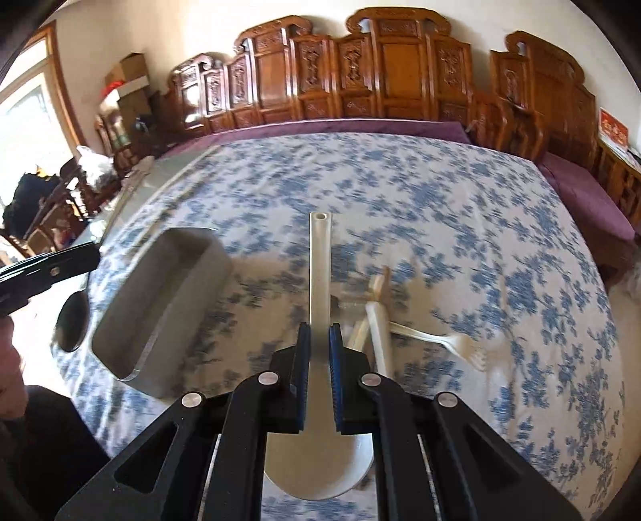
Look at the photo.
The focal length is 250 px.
What is the distance between the camera and the white plastic spoon seen at (319,257) (centimetres)? Round it. about 14 centimetres
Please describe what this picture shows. A black two-fingered gripper is positioned over a table with a patterned cloth, on which lie several utensils and a grey rectangular pan, with carved wooden seating behind it.
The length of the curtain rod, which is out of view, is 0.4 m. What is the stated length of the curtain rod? The stated length of the curtain rod is 0.4 m.
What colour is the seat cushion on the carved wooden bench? The seat cushion is purple.
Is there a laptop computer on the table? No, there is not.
